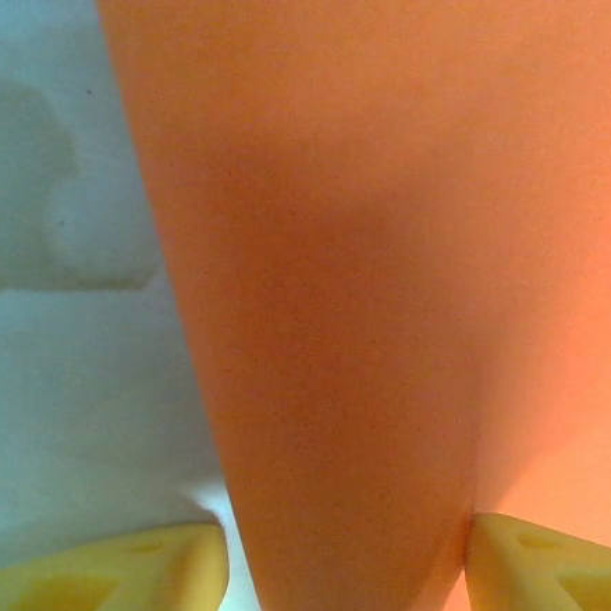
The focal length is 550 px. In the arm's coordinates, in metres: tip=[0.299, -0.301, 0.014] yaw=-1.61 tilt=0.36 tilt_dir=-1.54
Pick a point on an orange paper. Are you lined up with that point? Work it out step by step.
Orange paper: at (426, 251)
Spot straight below the gripper: (337, 538)
Offset right in the image ~ 0.011 m
Offset up in the image ~ 0.049 m
Image right, in the arm's axes = (cos(yaw), sin(yaw)) = (cos(-1.61), sin(-1.61)) = (-0.039, -0.999)
Image up, in the arm's axes = (-sin(yaw), cos(yaw)) = (0.999, -0.039)
Move = offset right * image right + offset up * image up = 0.011 * (-0.039, -0.999) + 0.049 * (0.999, -0.039) = (0.049, -0.013) m
Target = tip + move = (0.299, -0.301) + (0.049, -0.013) = (0.348, -0.314) m
Distance to move = sqrt(0.049**2 + (-0.013)**2) = 0.051 m
Lined up (within 0.02 m)? 0.051 >= 0.02, so no
